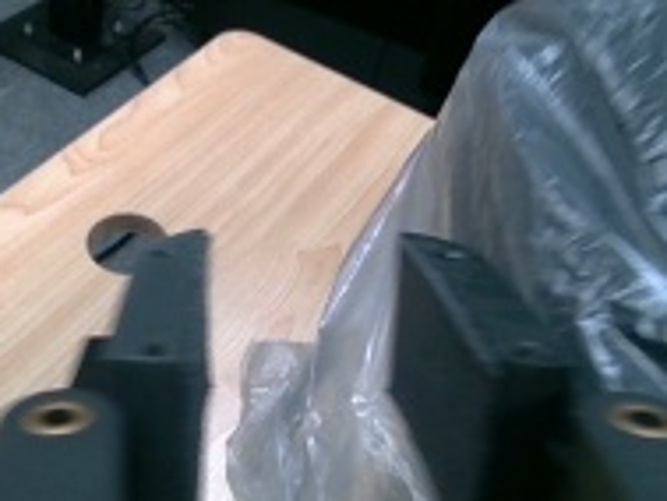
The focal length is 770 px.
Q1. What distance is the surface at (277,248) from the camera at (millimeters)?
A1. 472 millimeters from the camera.

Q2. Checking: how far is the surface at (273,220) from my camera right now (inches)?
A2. Around 19.2 inches.

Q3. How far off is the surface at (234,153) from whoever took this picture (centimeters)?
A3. That's 52.3 centimeters.

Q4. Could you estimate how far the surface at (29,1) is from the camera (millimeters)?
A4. The camera is 1718 millimeters from the surface at (29,1).

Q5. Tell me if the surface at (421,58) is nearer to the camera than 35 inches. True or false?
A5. False.

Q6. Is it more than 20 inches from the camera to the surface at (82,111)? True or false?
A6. True.

